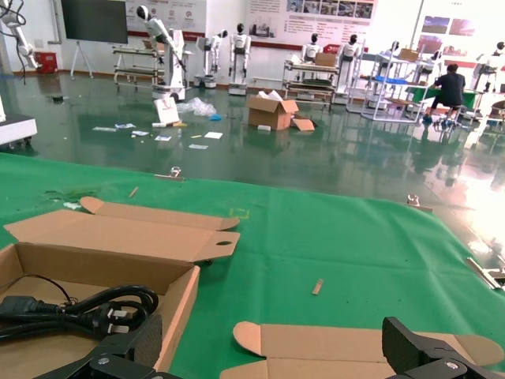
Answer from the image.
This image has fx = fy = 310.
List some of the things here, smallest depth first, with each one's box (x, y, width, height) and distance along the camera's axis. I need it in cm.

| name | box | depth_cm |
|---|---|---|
| open cardboard box | [220, 322, 284, 57] | 33.9 |
| black power cable | [0, 274, 159, 69] | 35.5 |
| open cardboard box | [0, 197, 240, 182] | 42.3 |
| metal binder clip | [155, 167, 29, 15] | 78.6 |
| white humanoid robot | [0, 0, 39, 145] | 252.8 |
| open cardboard box | [247, 96, 51, 34] | 405.9 |
| white plastic bag | [177, 97, 40, 20] | 478.4 |
| white humanoid robot | [337, 34, 22, 60] | 513.7 |
| white humanoid robot | [137, 6, 49, 95] | 517.6 |
| white humanoid robot | [301, 33, 20, 30] | 530.6 |
| white humanoid robot | [229, 23, 22, 73] | 539.3 |
| black television screen | [62, 0, 66, 43] | 541.3 |
| red box | [35, 52, 23, 21] | 551.3 |
| white humanoid robot | [195, 30, 33, 58] | 552.9 |

